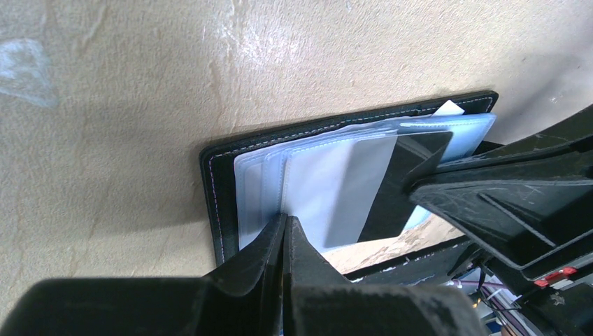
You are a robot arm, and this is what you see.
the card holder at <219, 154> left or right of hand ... left
